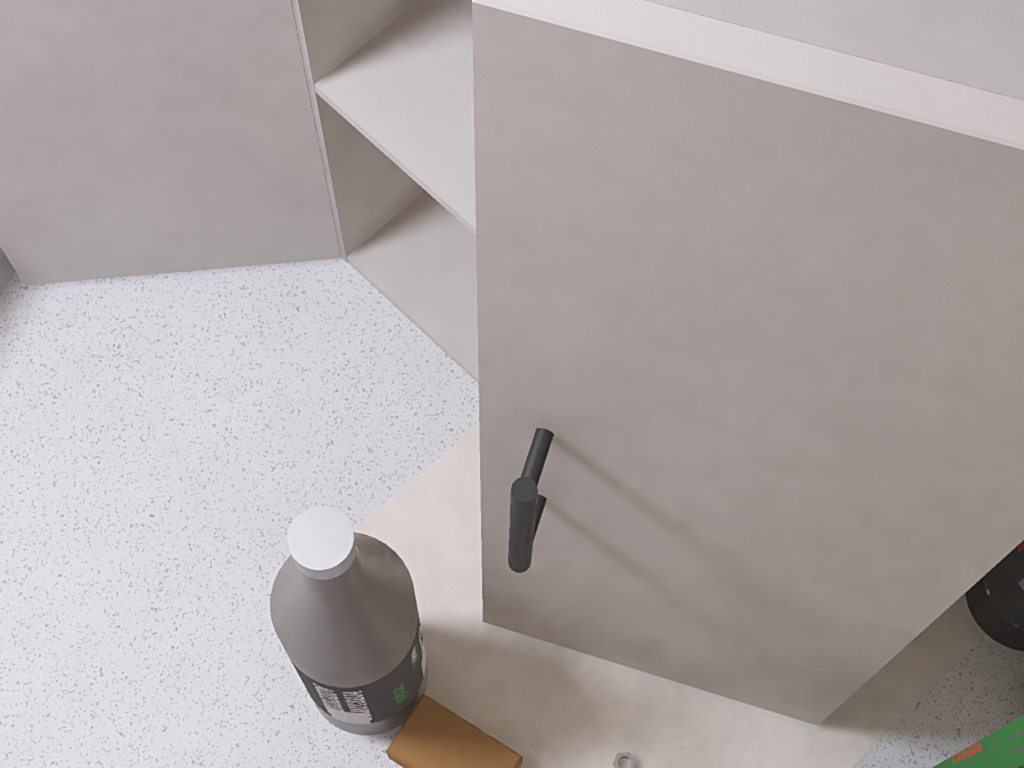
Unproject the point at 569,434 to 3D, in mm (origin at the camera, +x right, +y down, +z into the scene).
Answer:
(24, 21, 644)

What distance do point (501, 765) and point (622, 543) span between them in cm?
24.1

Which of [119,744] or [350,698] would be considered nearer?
[350,698]

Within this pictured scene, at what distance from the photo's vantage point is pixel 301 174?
3.220 feet

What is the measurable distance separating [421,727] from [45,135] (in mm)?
417

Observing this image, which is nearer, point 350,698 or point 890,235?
point 890,235

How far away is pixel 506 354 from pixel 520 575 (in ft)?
0.992

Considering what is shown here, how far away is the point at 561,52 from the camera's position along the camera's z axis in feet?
1.306

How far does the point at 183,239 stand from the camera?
3.424 feet

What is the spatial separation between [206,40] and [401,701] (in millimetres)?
394

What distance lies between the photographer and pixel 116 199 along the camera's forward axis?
3.236 ft

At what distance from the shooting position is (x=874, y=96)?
1.247 ft

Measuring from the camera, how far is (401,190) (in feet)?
3.538

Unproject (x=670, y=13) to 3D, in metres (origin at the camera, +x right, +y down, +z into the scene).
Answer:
(0.040, -0.093, 0.388)

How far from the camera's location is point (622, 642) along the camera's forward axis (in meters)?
0.932

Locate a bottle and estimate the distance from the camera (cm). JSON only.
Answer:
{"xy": [349, 623], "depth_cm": 77.0}

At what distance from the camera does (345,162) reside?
98.4cm

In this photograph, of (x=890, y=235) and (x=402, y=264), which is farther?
(x=402, y=264)
